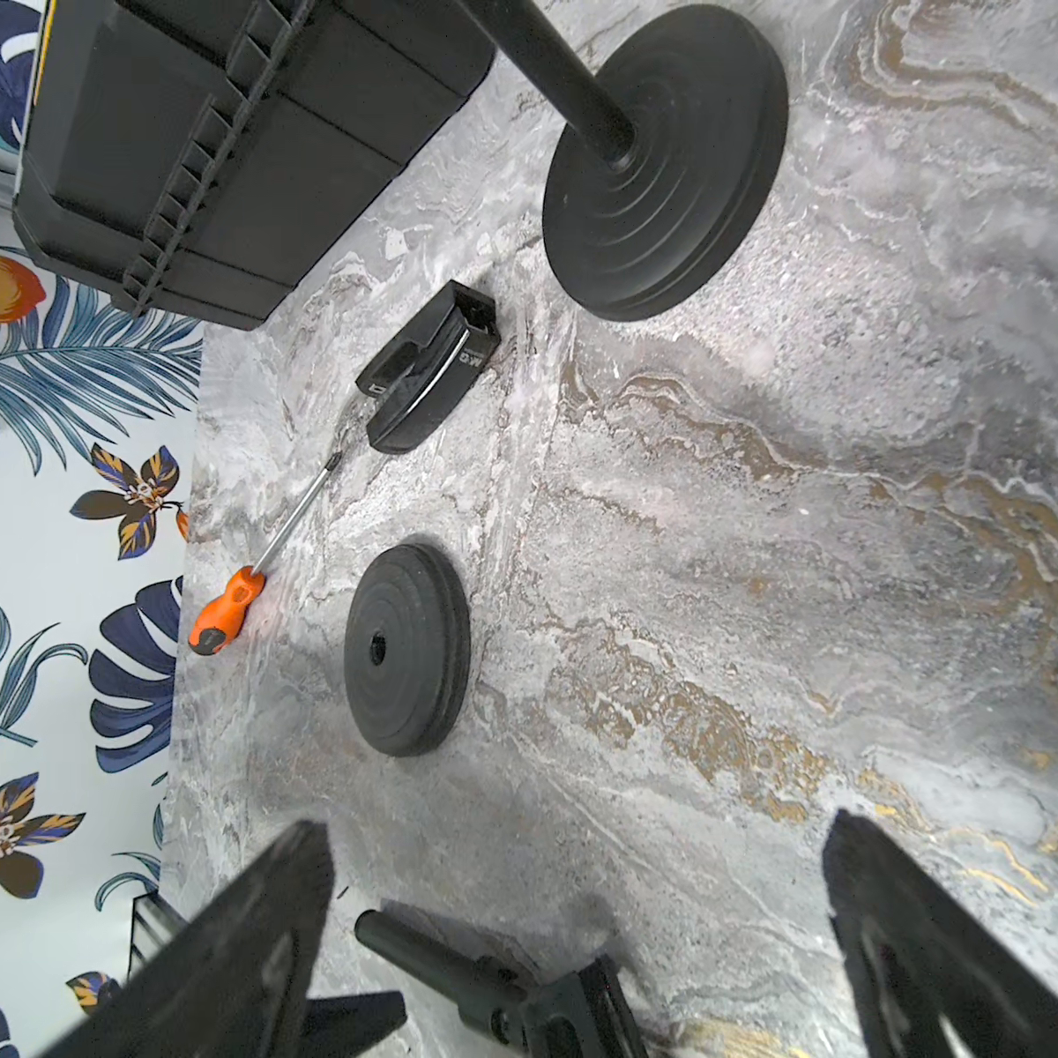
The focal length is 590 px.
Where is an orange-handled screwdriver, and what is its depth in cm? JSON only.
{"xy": [219, 622], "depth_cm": 51.6}
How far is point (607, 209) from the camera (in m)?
0.248
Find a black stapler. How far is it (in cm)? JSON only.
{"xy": [426, 368], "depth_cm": 31.6}
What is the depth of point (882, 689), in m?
0.172
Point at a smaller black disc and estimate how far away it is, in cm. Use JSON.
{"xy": [408, 619], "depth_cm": 31.8}
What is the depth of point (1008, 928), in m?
0.146
